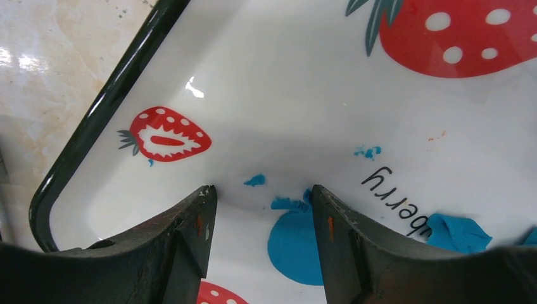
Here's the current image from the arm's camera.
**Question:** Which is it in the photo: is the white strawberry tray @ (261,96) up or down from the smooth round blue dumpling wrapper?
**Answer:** up

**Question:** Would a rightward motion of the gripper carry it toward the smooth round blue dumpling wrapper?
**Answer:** yes

